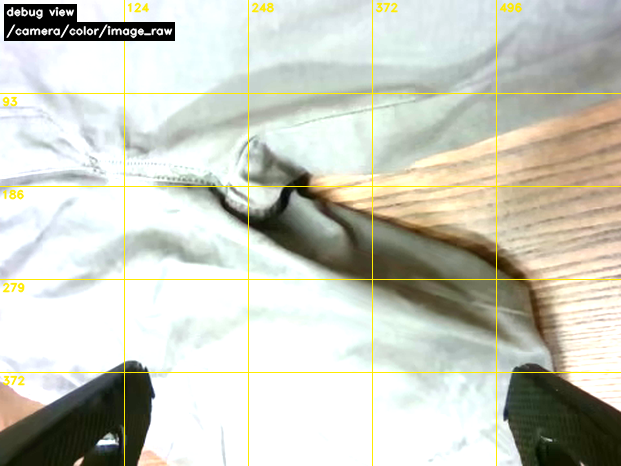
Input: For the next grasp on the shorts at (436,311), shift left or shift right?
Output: right
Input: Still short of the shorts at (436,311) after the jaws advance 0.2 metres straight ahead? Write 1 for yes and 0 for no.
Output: 0
